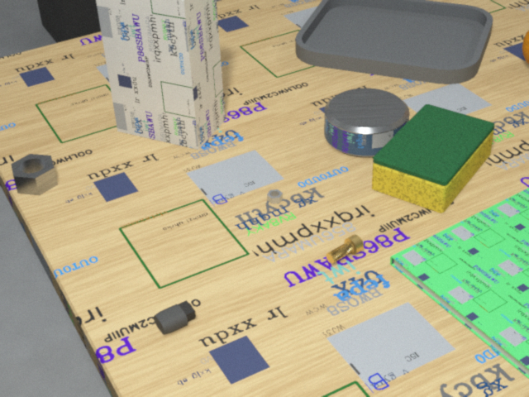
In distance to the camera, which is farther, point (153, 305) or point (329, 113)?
point (329, 113)

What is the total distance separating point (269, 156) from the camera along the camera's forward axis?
85.8 cm

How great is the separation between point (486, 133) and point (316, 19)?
343mm

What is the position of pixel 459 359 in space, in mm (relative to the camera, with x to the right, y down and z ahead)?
(145, 119, 635)

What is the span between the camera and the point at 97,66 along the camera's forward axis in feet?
3.359

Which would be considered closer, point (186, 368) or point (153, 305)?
point (186, 368)

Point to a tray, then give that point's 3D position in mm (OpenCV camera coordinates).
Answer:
[397,39], at (162, -194, 1045)

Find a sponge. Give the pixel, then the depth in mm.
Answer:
(432, 157), 781 mm

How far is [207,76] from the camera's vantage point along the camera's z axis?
0.851 meters

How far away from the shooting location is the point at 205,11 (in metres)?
0.817

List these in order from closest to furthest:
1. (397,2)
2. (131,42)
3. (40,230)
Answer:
(40,230), (131,42), (397,2)

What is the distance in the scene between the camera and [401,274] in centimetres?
71.2

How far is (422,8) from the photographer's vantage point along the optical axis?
1.096 m

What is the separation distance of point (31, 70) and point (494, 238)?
586 mm

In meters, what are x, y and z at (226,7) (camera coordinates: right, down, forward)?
(-0.051, -0.255, 1.145)

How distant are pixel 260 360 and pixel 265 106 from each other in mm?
368

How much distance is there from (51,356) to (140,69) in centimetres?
99.5

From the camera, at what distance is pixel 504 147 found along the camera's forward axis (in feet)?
2.806

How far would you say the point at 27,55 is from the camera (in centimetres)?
105.3
